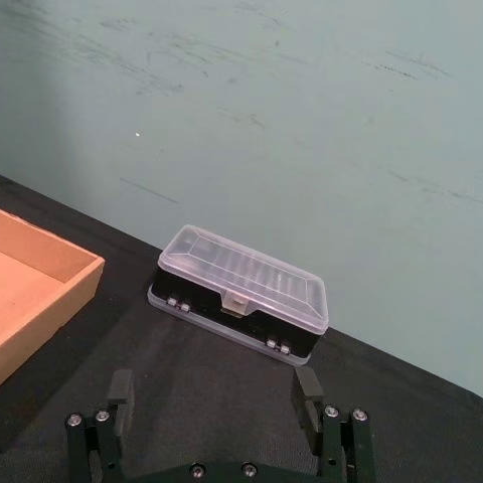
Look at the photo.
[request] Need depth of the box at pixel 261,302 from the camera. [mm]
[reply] The camera is 332 millimetres from the box at pixel 261,302.
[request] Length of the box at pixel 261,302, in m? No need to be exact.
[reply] About 0.15 metres, I think.
